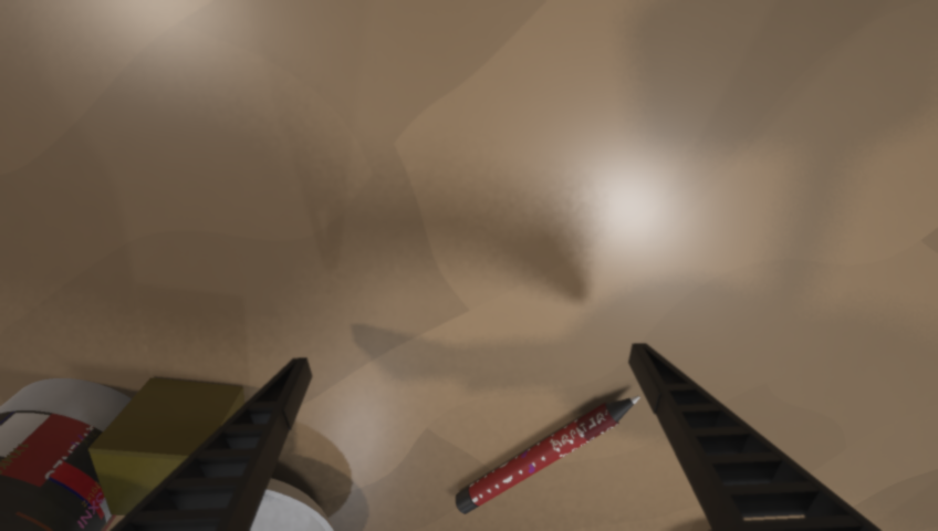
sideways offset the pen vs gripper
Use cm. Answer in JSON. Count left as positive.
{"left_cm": -3.0}
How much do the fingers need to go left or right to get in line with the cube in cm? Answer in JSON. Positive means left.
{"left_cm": 9.8}
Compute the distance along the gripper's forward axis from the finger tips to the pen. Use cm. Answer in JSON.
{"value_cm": 1.3}
